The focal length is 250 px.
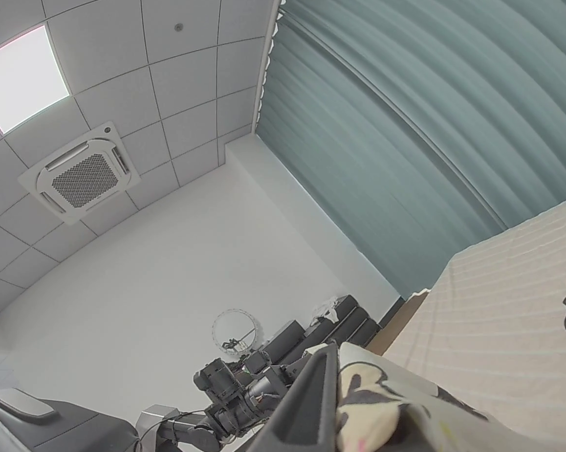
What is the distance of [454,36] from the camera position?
97.6 centimetres

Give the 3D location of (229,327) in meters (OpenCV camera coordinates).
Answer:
(-0.608, 1.115, 2.724)

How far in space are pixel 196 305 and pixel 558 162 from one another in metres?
3.360

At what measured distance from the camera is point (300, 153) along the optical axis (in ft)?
9.158

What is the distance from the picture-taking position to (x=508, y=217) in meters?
1.263

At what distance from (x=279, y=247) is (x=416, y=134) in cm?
204.0

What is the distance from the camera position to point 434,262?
2.050 metres

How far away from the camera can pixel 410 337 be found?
1.120m

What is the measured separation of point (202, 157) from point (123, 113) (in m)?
1.265

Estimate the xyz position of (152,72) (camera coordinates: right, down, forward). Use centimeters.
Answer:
(-109.0, -118.7, 175.5)

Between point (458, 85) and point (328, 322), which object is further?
point (328, 322)

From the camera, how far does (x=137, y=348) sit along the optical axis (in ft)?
8.232

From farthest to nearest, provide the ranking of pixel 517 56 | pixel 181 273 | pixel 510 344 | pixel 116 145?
pixel 181 273, pixel 116 145, pixel 517 56, pixel 510 344

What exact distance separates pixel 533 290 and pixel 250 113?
10.449ft

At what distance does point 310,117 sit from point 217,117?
1.074 meters

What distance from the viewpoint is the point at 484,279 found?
3.107 ft

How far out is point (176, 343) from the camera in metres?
2.589

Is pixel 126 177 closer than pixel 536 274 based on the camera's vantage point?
No

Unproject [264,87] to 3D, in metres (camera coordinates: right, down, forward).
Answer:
(-0.253, -1.556, 2.671)

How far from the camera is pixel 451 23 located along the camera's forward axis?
3.103 feet

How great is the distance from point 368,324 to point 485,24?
2.819 metres

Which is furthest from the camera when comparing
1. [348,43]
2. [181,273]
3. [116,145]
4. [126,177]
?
[181,273]

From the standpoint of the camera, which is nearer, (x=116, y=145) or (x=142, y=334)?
(x=116, y=145)
